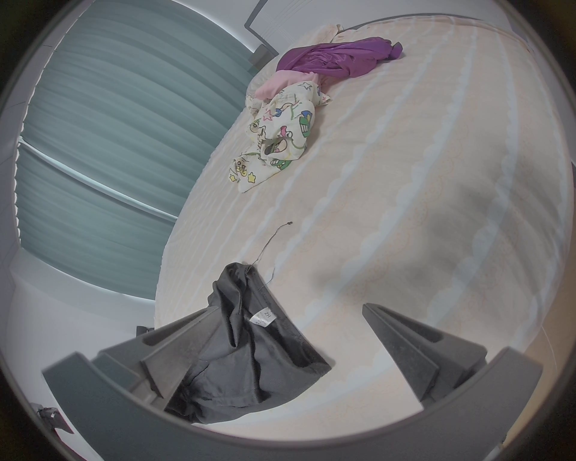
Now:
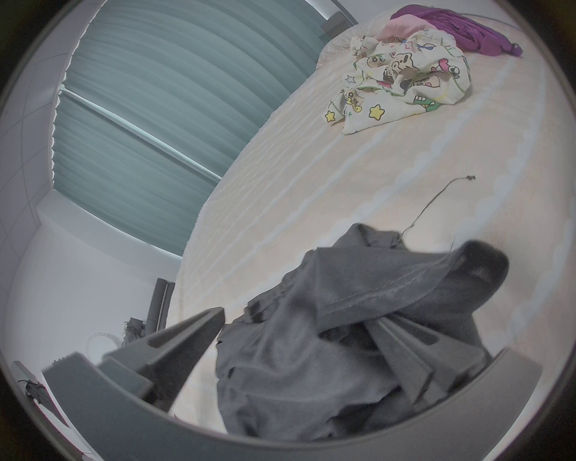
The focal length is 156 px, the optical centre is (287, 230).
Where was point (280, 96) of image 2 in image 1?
[218, 132]
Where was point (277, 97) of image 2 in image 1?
[215, 134]
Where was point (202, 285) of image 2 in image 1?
[175, 318]
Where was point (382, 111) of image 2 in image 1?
[254, 176]
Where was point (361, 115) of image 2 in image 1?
[246, 179]
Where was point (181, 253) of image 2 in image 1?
[153, 297]
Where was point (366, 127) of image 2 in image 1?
[250, 187]
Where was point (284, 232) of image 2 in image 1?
[213, 269]
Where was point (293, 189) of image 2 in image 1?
[216, 237]
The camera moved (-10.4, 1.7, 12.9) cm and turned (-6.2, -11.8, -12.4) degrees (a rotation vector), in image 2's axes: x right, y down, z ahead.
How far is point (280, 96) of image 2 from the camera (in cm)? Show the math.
In image 1: (218, 132)
Lens distortion: too large to triangulate
Depth by eye: about 106.8 cm
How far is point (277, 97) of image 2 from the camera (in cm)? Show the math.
In image 1: (215, 134)
Lens distortion: too large to triangulate
Depth by eye: about 107.3 cm
